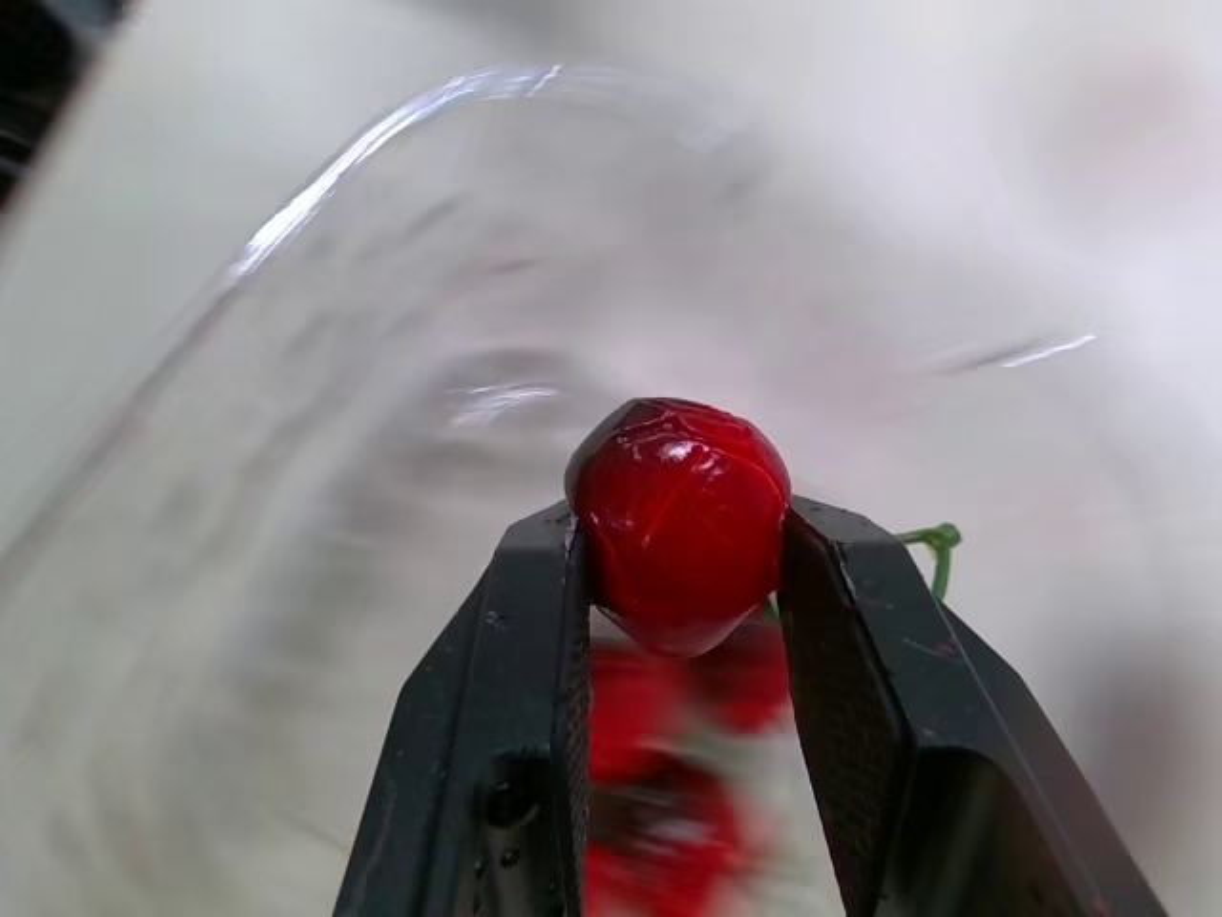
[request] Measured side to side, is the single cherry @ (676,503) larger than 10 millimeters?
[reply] Yes
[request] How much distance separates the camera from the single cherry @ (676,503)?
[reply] 82 millimeters
